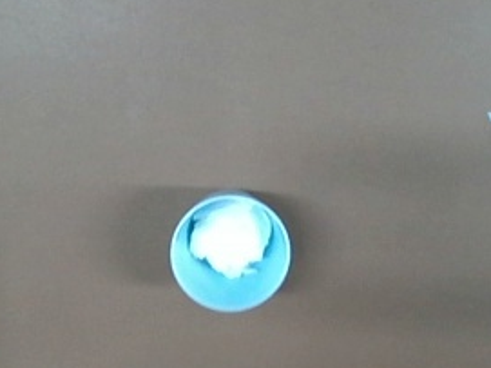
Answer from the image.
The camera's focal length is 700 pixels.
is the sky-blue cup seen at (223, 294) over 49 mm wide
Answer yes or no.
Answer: yes
